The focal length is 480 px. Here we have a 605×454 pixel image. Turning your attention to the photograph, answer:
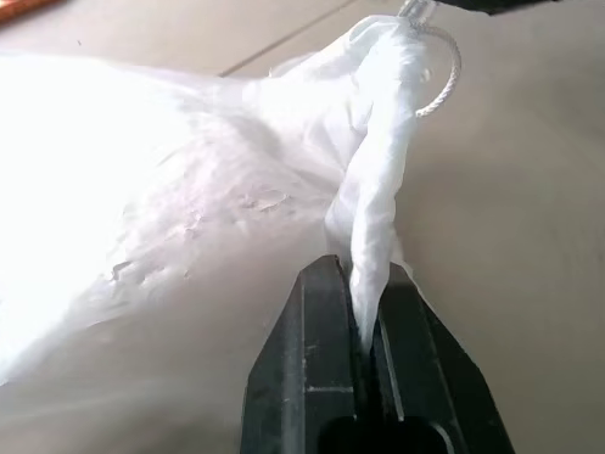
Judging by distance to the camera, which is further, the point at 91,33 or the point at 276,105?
the point at 91,33

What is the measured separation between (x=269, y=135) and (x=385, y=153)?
7.0cm

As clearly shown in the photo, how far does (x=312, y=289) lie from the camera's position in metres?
0.074

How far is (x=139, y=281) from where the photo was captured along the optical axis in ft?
0.296

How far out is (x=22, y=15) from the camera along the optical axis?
27.5cm

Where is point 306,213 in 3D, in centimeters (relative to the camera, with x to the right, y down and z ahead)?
(0.1, -0.3, 11.3)

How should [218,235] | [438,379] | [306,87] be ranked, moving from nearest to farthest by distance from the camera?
[438,379]
[218,235]
[306,87]

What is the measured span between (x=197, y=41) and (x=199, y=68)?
24mm

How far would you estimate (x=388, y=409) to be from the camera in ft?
0.195

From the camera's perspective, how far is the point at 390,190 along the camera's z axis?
80 millimetres

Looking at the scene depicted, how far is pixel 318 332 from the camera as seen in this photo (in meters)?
0.066

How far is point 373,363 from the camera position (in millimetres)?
65

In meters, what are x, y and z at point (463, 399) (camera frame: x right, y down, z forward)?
(0.020, 0.022, 0.059)

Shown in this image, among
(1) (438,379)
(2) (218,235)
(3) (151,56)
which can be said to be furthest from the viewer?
(3) (151,56)

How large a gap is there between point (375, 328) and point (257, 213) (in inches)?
2.00

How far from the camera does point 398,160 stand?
0.270 feet

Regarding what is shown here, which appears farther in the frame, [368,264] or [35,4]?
[35,4]

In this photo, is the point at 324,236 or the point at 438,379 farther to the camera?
the point at 324,236

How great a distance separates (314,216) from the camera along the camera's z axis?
0.369 ft

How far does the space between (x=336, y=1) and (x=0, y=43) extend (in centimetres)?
18.4

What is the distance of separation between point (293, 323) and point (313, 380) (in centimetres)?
1.0

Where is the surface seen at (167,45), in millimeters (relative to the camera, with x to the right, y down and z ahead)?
(-69, -93, 248)
